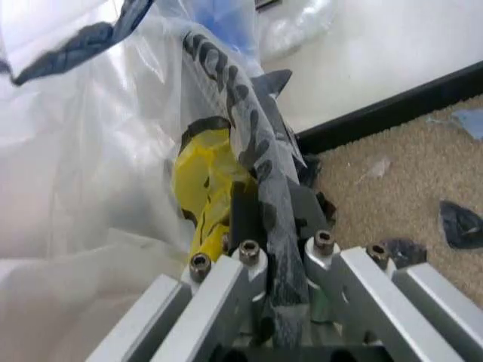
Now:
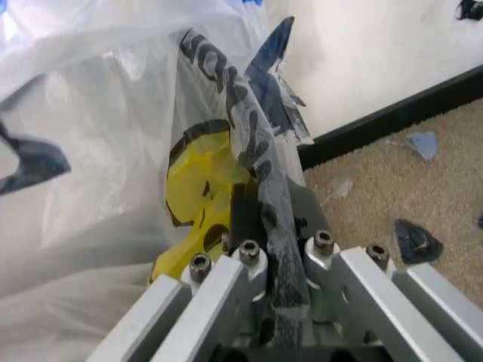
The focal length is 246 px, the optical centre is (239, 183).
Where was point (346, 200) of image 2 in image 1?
[383, 180]
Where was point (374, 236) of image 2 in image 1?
[415, 218]
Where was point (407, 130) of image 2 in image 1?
[453, 108]
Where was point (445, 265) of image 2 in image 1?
out of view
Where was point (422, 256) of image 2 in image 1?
[470, 241]
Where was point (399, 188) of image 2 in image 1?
[443, 169]
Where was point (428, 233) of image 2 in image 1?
[478, 217]
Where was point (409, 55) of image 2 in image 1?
[465, 21]
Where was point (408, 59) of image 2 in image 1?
[464, 26]
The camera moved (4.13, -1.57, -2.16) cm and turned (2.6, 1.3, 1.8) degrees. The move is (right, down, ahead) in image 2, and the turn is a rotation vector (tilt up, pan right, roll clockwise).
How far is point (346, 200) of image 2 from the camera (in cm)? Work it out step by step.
In image 1: (383, 180)
Lens distortion: small
Corrected for the turn = (383, 180) rotated by (-2.6, -1.3, -1.8) degrees = (376, 187)
Disparity in x = 376 - 346 = 30 px
Pixels from centre = 376 - 239 = 137 px
Depth = (focal length * move right - pixels from centre * move ahead) / disparity = (246 * 4.13 - 137 * (-2.16)) / 30 = (1015.98 - (-295.92)) / 30 = 1311.9 / 30 = 43.7 cm
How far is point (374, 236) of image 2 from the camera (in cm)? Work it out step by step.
In image 1: (415, 218)
Lens distortion: small, but non-square pixels can throw off triangulation
Depth ~ 38.9 cm
